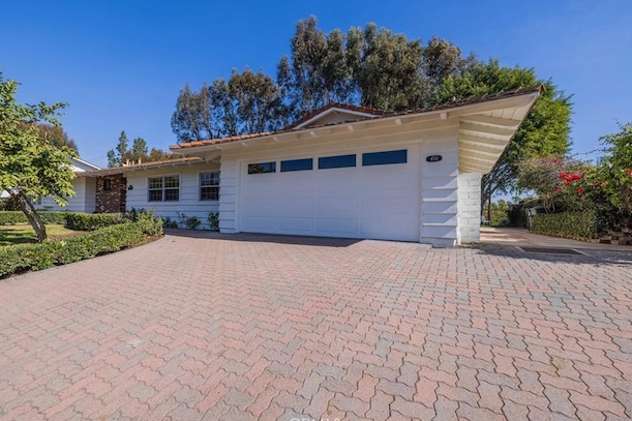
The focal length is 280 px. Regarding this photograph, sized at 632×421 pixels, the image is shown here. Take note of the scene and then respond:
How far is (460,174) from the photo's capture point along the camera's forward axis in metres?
11.3

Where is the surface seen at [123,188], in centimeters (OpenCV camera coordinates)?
(-1076, -121, 1531)

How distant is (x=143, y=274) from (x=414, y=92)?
21024 mm

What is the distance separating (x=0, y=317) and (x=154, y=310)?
2019 mm

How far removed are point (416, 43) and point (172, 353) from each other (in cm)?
2333

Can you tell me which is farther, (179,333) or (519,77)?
(519,77)

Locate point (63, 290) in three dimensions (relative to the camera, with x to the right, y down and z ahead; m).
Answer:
(-3.99, 1.26, 4.29)

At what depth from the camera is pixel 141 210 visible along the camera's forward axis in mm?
14344

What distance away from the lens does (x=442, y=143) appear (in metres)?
6.83

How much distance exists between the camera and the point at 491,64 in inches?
772

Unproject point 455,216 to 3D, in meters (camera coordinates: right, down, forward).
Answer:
(3.35, 0.15, 6.76)

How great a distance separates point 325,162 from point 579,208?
975cm

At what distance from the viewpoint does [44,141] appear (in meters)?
7.23

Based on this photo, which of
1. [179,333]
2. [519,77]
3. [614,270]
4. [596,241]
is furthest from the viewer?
[519,77]

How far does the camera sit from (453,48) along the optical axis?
20921 mm

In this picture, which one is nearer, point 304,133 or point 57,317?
point 57,317

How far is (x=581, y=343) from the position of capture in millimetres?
2358

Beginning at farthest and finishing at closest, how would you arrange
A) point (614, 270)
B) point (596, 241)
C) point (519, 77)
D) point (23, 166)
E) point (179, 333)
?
1. point (519, 77)
2. point (596, 241)
3. point (23, 166)
4. point (614, 270)
5. point (179, 333)

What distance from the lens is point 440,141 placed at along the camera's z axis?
685cm

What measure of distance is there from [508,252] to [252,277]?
5.66 meters

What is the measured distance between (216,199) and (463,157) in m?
10.00

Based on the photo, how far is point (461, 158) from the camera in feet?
34.2
